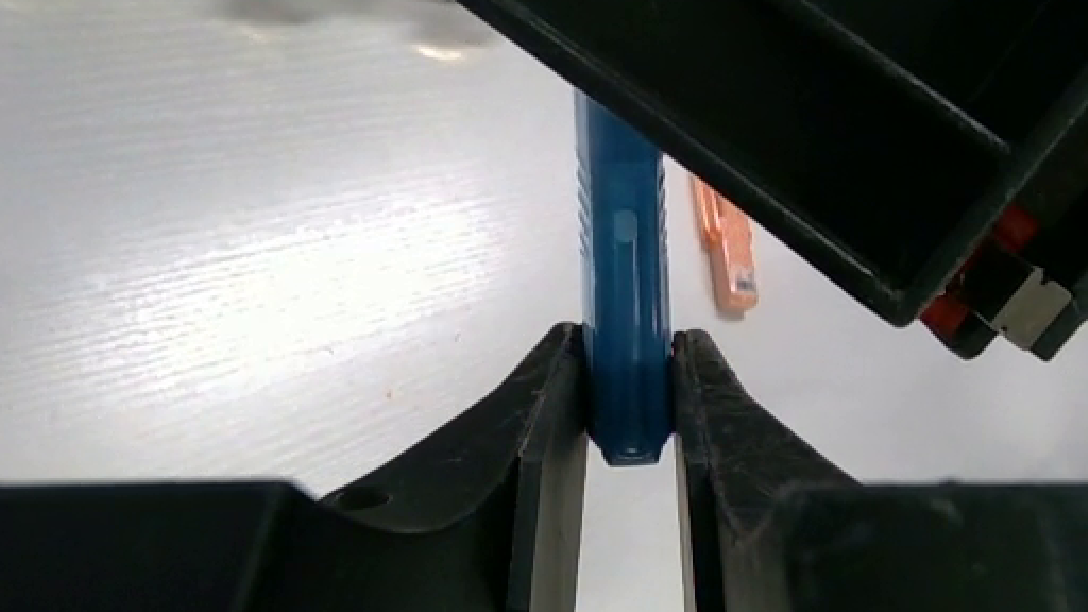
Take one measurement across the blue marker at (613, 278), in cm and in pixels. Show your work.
Actual size ≈ 1.2 cm
Edges: (584, 280), (665, 277)
Apparent size = √((665 − 584)² + (280 − 277)²) = 81 px
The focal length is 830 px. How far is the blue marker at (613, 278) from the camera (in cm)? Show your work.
Depth = focal length × actual size / apparent size = 830 × 1.2 / 81 = 12.3 cm
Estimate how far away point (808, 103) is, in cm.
10.1
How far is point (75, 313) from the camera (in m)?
0.265
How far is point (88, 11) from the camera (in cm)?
30.1
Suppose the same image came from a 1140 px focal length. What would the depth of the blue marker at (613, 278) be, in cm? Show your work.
Depth = focal length × actual size / apparent size = 1140 × 1.2 / 81 = 16.9 cm
